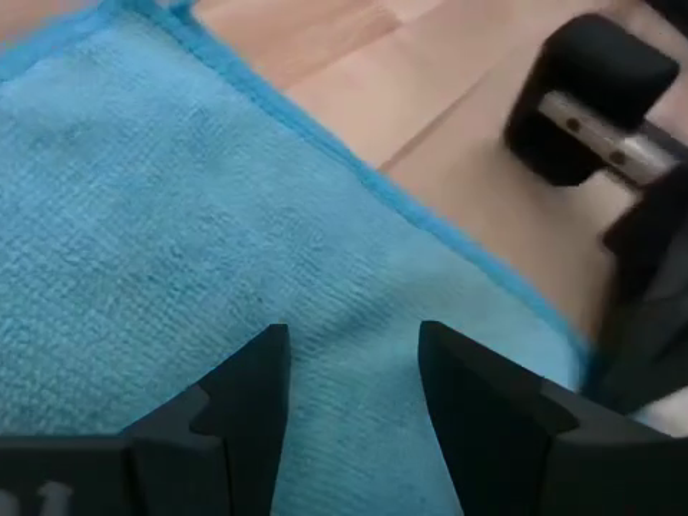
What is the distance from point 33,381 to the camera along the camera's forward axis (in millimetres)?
91

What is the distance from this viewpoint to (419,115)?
0.19 meters

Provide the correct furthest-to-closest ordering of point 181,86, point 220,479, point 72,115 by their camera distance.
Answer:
point 181,86
point 72,115
point 220,479

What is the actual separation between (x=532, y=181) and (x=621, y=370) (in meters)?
0.09

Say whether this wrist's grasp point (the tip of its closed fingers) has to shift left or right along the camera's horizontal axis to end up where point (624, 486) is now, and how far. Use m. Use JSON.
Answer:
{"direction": "right", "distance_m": 0.026}

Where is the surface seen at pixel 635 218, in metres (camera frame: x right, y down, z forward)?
(0.103, -0.014, 0.173)

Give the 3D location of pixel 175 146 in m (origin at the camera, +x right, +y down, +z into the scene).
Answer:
(-0.049, -0.032, 0.132)

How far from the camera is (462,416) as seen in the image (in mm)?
83

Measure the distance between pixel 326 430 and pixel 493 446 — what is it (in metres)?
0.05

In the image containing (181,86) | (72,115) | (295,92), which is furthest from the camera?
(295,92)

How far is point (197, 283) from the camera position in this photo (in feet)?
0.38

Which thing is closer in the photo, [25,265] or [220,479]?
[220,479]

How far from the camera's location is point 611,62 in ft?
0.51

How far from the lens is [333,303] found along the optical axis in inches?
5.15

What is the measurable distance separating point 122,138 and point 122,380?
0.222 ft

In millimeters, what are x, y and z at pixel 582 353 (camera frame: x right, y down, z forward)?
(82, 33, 166)

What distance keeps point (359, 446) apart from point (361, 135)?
109 mm

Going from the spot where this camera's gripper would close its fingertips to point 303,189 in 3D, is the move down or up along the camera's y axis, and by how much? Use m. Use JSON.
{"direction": "up", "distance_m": 0.042}

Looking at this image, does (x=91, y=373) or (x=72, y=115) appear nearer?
(x=91, y=373)

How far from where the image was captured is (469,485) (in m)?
0.08

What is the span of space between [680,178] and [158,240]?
0.16 m

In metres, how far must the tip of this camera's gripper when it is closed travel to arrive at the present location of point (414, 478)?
0.04

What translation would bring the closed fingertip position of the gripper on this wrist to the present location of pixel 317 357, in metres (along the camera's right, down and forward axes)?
(-0.009, 0.006, 0.013)

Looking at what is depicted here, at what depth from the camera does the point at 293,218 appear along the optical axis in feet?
0.46

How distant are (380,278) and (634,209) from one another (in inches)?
3.97

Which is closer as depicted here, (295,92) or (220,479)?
(220,479)

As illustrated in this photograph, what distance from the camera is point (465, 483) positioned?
8.3 cm
